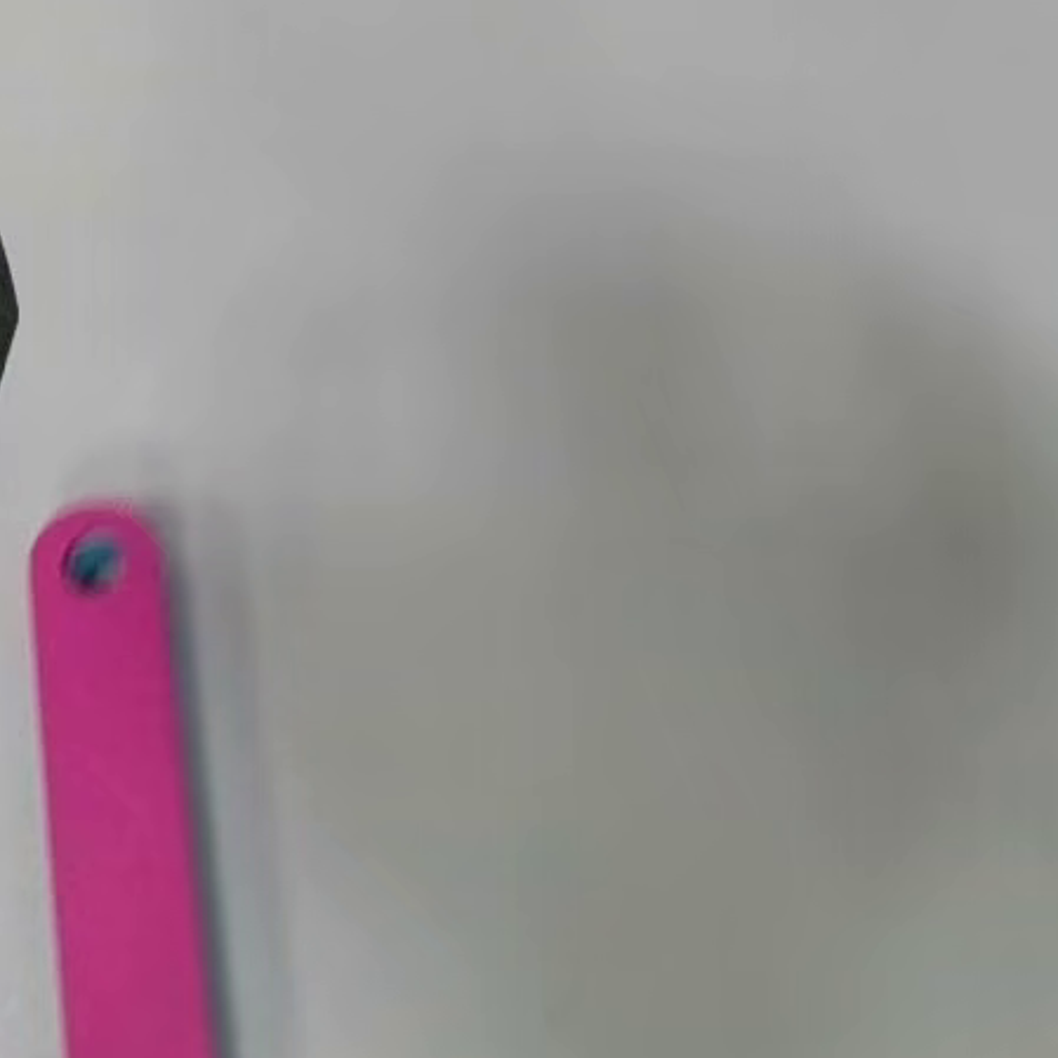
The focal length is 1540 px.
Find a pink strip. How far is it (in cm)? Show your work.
Pixel: (142, 1049)
Endpoints: (50, 831), (191, 818)
Span in pixels = sqrt((191 - 50)**2 + (831 - 818)**2) = 142 px
Actual span ~ 2.0 cm
Distance from the camera = focal length * actual span / span in pixels = 1540 * 2.0 / 142 = 21.7 cm
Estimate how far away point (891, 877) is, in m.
0.232
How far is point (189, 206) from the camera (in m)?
0.270
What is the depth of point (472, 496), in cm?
25.2
